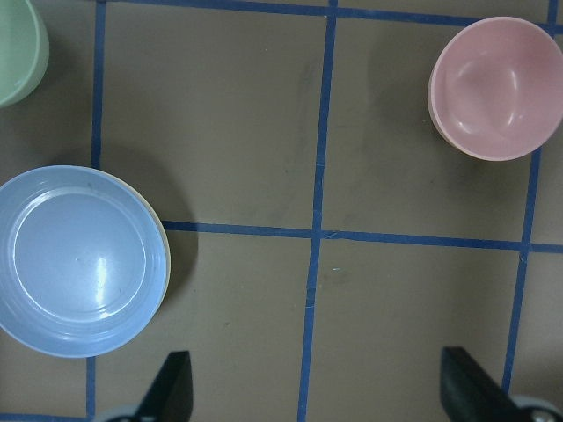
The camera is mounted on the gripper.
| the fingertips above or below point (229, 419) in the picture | above |
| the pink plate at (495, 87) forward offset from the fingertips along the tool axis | 29.0 centimetres |
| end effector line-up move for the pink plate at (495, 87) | right 21.5 centimetres, then up 16.5 centimetres |
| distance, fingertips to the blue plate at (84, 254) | 37.4 centimetres |
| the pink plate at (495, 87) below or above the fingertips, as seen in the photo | above |
